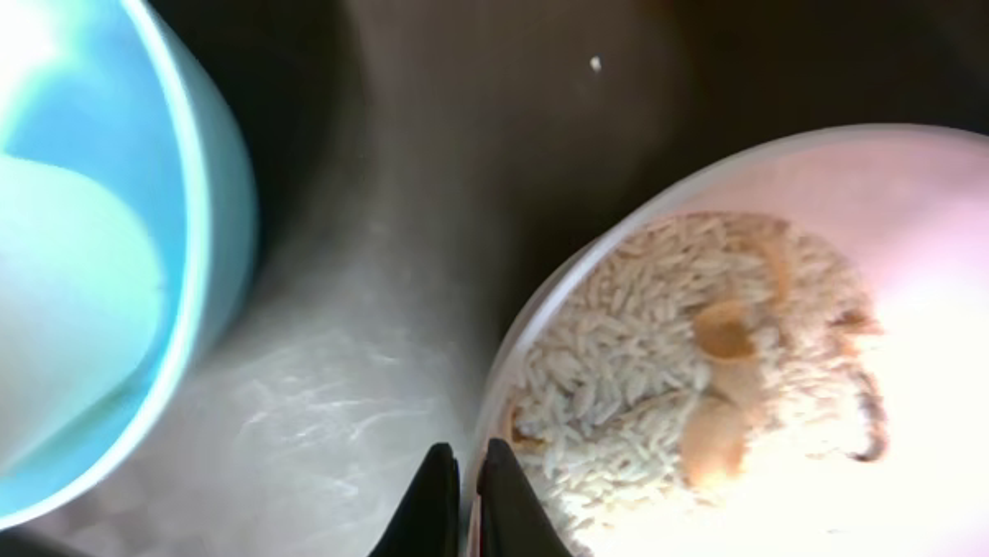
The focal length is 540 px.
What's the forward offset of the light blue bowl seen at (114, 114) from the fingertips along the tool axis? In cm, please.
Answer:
6.1 cm.
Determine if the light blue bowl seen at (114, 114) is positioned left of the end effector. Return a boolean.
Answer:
True
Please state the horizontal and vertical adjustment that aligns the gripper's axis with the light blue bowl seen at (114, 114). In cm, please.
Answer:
Left: 8.3 cm / up: 5.8 cm.
